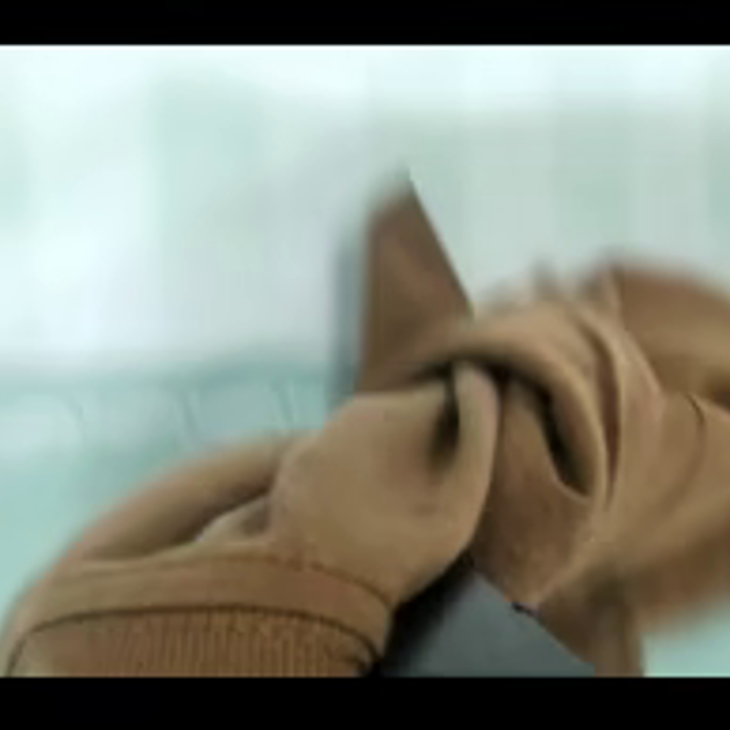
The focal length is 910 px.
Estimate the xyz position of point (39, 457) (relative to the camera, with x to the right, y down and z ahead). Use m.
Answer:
(-0.104, 0.029, 0.286)

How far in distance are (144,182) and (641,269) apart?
20.3 centimetres

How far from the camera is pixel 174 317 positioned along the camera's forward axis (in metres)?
0.302

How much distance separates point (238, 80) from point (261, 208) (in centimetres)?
4.3

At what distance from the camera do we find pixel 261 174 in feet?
1.024

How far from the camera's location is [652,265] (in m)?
0.380

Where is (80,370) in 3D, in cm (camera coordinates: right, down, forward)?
(-9.2, 0.2, 29.1)

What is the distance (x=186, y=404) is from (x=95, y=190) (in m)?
0.076

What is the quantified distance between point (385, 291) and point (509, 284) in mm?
54

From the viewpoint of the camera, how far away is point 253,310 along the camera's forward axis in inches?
12.33

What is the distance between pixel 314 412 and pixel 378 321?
40mm

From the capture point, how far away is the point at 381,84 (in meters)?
0.328

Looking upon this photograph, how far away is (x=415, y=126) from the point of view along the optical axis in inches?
13.16

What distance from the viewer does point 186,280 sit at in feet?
0.995

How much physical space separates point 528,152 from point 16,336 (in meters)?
0.201

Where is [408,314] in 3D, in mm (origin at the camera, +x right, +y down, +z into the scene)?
(16, -19, 332)

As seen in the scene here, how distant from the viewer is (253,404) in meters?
0.314

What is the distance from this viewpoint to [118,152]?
11.52 inches
